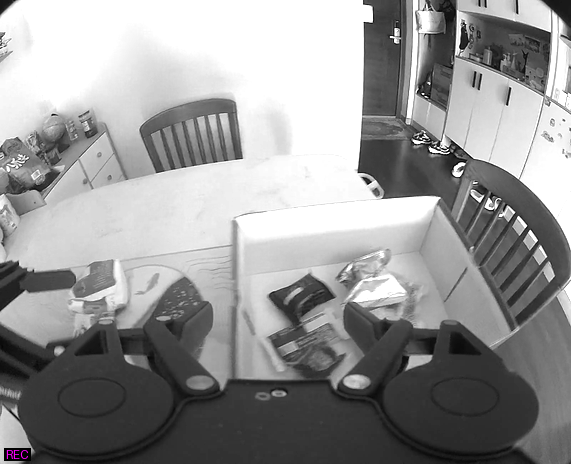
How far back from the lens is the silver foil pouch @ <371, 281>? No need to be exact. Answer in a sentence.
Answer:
Looking through the camera, the silver foil pouch @ <371, 281> is about 31 centimeters away.
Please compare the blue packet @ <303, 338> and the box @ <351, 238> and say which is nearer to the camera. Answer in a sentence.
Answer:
Out of the blue packet @ <303, 338> and the box @ <351, 238>, closest to the camera is the blue packet.
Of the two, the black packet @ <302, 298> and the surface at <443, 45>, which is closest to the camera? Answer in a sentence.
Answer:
Of the two, the black packet @ <302, 298> and the surface at <443, 45>, the one nearest the camera is the black packet @ <302, 298>.
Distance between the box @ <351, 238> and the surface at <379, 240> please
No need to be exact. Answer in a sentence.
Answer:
The box @ <351, 238> and the surface at <379, 240> are 5 centimeters apart.
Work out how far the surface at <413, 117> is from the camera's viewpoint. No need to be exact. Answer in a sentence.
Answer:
Looking through the camera, the surface at <413, 117> is about 249 centimeters away.
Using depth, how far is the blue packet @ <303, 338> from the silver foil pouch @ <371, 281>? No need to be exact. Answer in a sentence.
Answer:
The direct distance between the blue packet @ <303, 338> and the silver foil pouch @ <371, 281> works out to 11 centimeters.
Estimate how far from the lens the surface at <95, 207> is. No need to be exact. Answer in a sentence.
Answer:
Seen from the camera, the surface at <95, 207> lies at a depth of 57 centimeters.
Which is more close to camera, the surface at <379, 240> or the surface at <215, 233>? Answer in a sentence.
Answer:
Of the surface at <379, 240> and the surface at <215, 233>, the one in front from the camera's view is the surface at <379, 240>.
